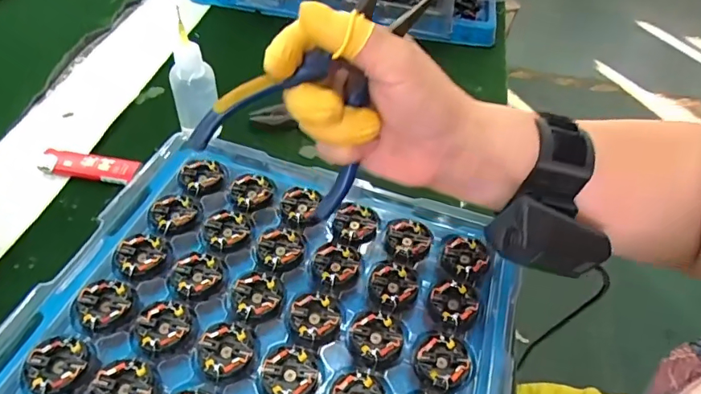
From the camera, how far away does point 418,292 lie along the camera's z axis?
0.303 meters

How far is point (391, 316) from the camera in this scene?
0.962ft

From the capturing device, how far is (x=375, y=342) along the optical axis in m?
0.286

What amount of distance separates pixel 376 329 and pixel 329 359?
34mm

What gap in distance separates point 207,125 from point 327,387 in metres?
0.157

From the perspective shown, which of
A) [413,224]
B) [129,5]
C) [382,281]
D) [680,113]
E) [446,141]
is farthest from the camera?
[680,113]

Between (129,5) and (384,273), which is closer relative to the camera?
(384,273)

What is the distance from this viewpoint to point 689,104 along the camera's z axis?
184.4 cm

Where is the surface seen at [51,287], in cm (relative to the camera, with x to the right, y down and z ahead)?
(-17.4, 5.2, 27.8)

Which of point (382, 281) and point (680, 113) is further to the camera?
point (680, 113)

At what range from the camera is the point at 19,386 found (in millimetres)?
251

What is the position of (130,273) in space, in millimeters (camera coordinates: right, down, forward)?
(-137, 48, 300)

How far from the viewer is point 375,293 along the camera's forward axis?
0.994ft

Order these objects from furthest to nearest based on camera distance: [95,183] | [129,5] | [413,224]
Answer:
1. [129,5]
2. [95,183]
3. [413,224]

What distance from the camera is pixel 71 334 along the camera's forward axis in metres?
0.273

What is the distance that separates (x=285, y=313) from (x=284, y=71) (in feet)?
0.466

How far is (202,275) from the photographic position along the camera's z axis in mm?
307

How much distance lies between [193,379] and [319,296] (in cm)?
8.5

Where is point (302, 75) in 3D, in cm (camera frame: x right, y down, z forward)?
(-2.5, -6.3, 24.9)

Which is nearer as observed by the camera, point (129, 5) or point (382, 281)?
point (382, 281)

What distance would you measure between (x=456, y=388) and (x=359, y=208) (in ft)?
0.446

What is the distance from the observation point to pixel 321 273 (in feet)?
1.017

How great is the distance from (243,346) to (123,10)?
1.493 feet
